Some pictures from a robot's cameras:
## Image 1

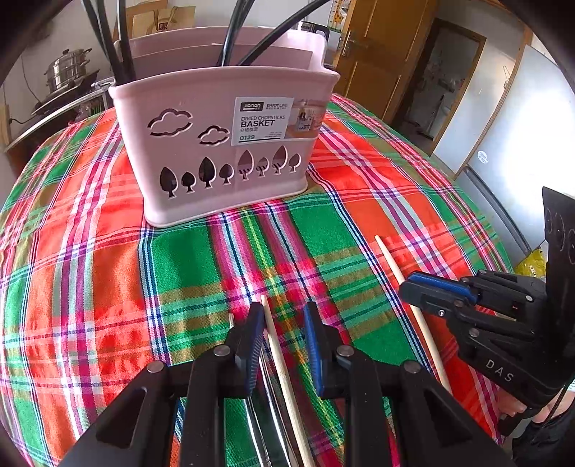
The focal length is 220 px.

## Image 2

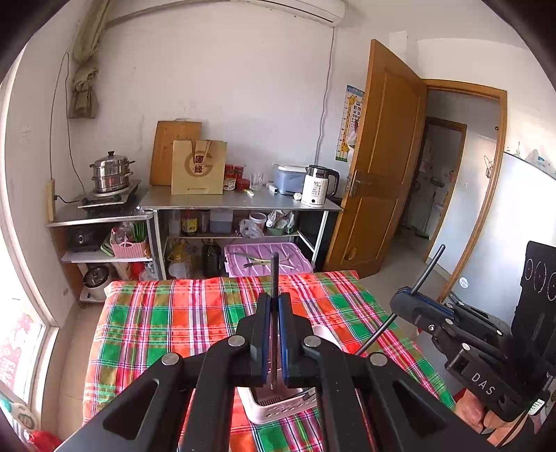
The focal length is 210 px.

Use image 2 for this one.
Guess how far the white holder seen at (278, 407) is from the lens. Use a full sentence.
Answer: The z-distance from the camera to the white holder seen at (278, 407) is 0.241 metres.
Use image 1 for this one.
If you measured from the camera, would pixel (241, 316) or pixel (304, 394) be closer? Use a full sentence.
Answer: In the comparison between pixel (241, 316) and pixel (304, 394), the closer to the camera is pixel (304, 394).
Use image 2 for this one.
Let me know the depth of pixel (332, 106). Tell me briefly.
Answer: In camera coordinates, pixel (332, 106) has a depth of 1.383 metres.
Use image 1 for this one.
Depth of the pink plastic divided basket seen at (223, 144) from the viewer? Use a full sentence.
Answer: The picture puts the pink plastic divided basket seen at (223, 144) at a depth of 0.124 metres.
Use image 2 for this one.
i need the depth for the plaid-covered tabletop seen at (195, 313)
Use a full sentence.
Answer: From the lens, the plaid-covered tabletop seen at (195, 313) is about 0.464 metres away.
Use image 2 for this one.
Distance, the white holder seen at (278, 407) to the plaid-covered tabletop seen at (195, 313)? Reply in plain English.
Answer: Straight-line distance, the white holder seen at (278, 407) to the plaid-covered tabletop seen at (195, 313): 0.304 metres.
